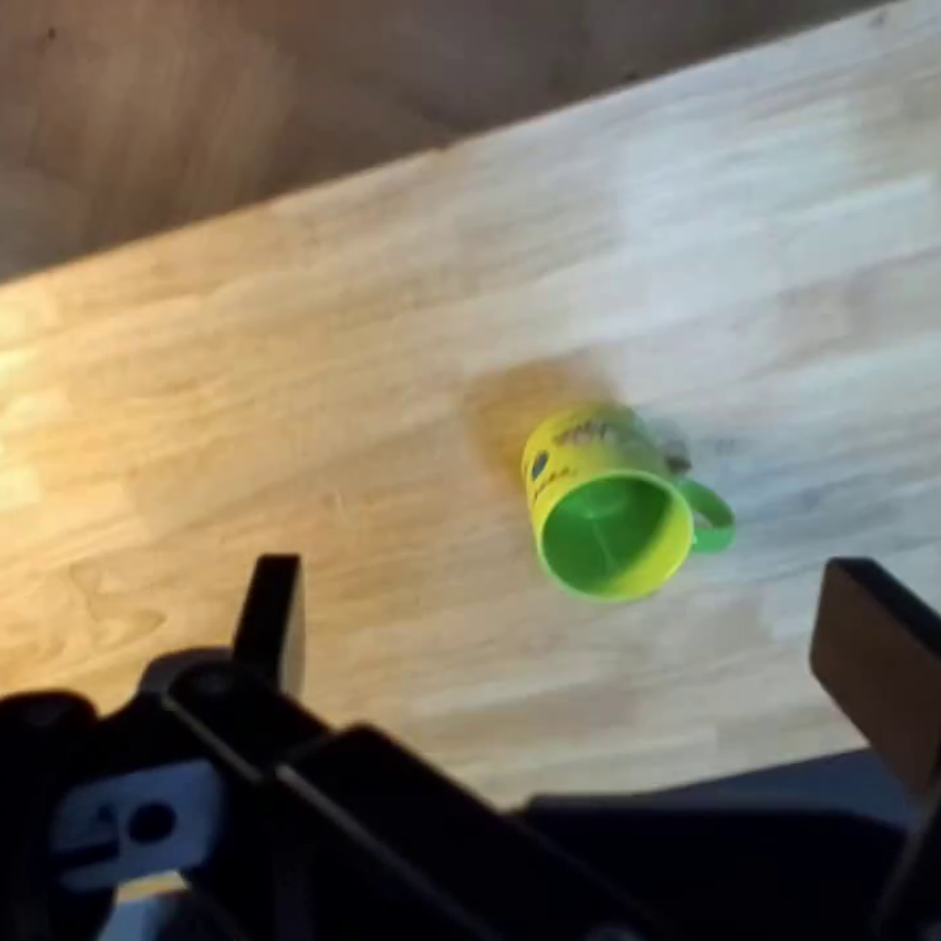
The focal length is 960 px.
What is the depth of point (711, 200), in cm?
53.6
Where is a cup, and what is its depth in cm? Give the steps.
Location: (621, 514)
Edge pixels: (531, 434), (673, 572)
Apparent size = √((673 − 531)² + (572 − 434)²) = 198 px
Actual size ≈ 11.7 cm
Depth = focal length × actual size / apparent size = 960 × 11.7 / 198 = 56.7 cm
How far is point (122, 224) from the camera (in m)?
1.313
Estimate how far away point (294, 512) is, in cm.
63.3
